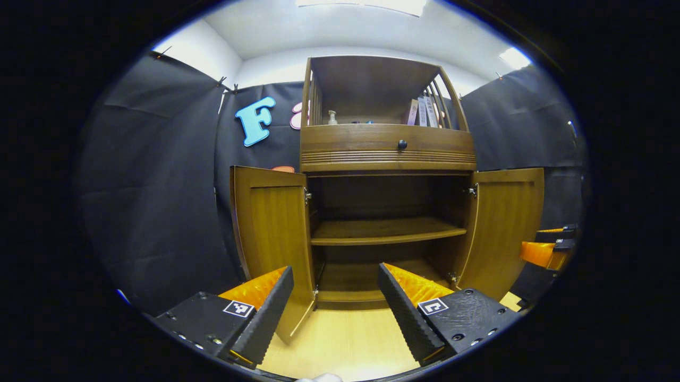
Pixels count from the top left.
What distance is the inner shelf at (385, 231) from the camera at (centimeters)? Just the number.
51.8
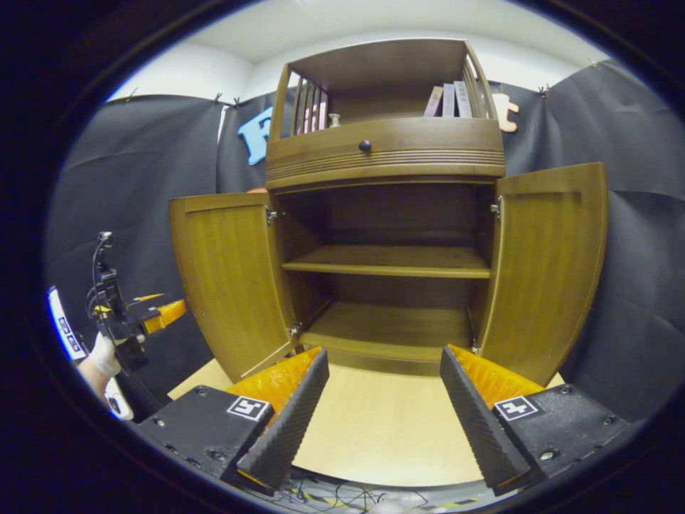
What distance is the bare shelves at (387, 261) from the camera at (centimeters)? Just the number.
56.0
